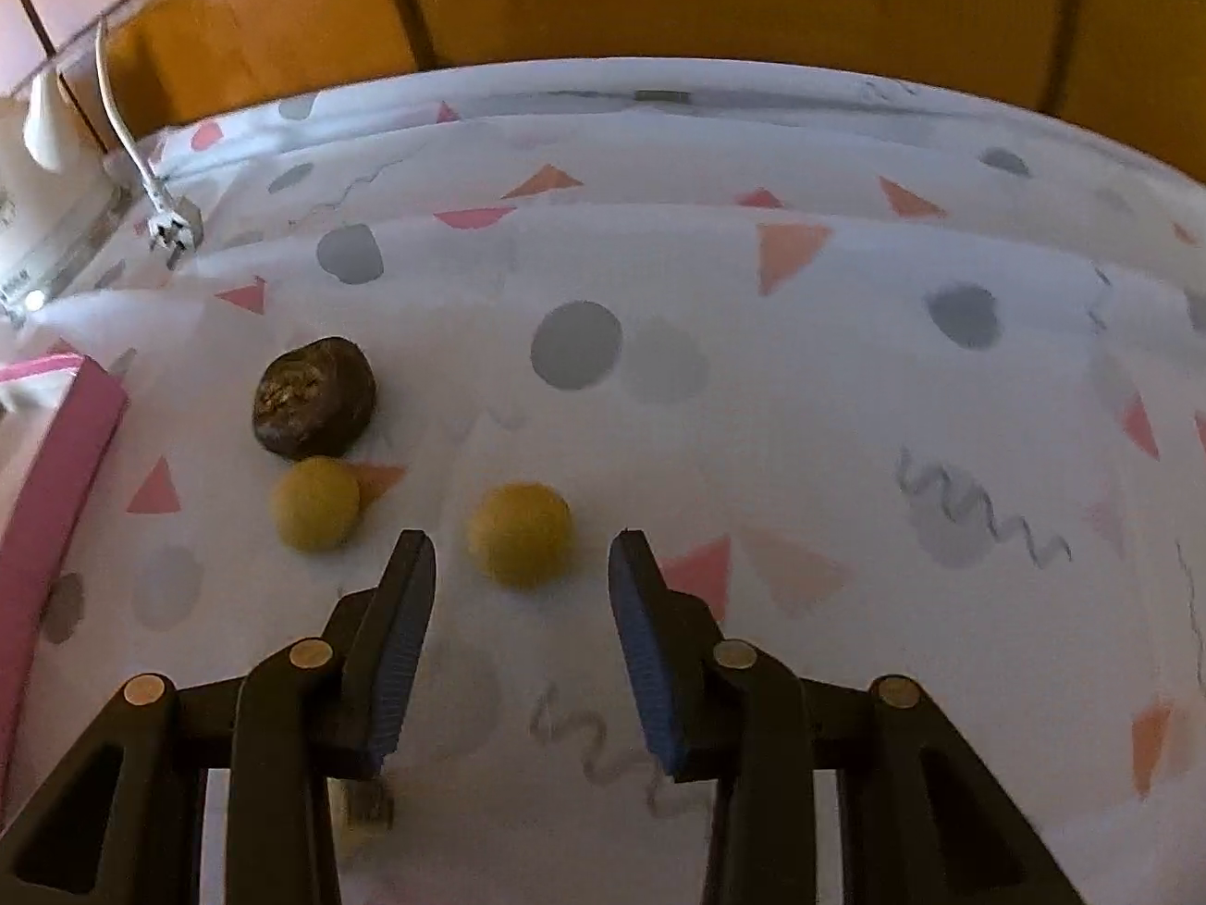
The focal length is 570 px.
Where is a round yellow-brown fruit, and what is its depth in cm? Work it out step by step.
Pixel: (520, 534)
Edge pixels: (467, 535), (572, 535)
Span in pixels = 572 - 467 = 105 px
Actual span: about 2.6 cm
Depth = focal length * actual span / span in pixels = 570 * 2.6 / 105 = 14.1 cm
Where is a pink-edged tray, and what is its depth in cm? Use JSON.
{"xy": [36, 467], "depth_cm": 15.7}
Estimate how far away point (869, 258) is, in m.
0.155
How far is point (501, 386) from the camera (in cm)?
18.0
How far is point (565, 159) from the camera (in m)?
0.240
